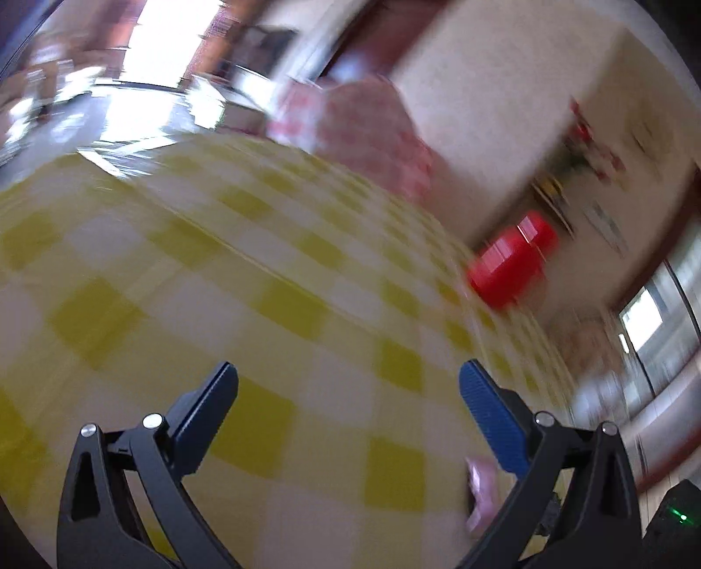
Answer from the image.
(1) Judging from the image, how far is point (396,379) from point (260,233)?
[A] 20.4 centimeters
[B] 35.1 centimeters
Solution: A
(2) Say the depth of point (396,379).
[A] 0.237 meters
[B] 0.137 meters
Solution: A
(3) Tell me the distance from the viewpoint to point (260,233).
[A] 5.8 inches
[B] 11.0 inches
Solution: B
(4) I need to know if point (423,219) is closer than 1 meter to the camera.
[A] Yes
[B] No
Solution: A
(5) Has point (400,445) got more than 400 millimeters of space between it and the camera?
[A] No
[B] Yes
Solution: A
